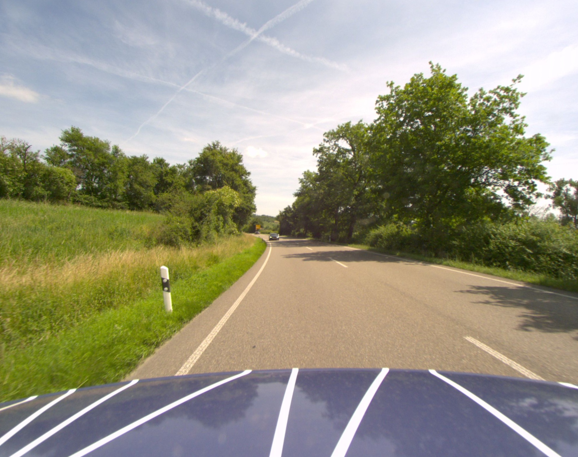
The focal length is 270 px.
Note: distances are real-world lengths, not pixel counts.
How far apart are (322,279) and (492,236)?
29.4ft

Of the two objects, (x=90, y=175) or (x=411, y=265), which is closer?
(x=411, y=265)

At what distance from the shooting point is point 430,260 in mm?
13574

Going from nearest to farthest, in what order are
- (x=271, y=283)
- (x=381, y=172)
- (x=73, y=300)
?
(x=73, y=300), (x=271, y=283), (x=381, y=172)

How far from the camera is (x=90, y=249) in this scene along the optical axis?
1007 cm

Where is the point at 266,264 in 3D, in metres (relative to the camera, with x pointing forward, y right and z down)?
(14.41, -1.18, 1.94)

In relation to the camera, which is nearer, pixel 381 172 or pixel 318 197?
pixel 381 172

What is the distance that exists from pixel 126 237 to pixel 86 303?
956 cm

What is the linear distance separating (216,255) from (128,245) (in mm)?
4890

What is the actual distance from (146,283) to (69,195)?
3337 cm

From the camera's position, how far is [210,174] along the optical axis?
39940 mm

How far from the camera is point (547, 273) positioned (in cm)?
894

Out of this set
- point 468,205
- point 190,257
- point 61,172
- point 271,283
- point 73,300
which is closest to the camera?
point 73,300

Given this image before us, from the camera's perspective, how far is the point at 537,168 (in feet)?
40.0

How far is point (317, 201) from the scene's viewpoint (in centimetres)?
3447

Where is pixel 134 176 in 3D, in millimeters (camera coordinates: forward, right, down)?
(45041, -25511, -8582)

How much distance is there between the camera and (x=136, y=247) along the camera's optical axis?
1355cm

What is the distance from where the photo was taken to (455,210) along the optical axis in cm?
1417

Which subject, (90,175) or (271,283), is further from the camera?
(90,175)

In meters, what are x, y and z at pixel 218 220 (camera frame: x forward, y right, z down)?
(26.87, -6.95, -0.74)

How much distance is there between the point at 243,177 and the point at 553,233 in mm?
39142

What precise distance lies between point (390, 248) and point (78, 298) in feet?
68.5

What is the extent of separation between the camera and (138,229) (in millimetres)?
15418
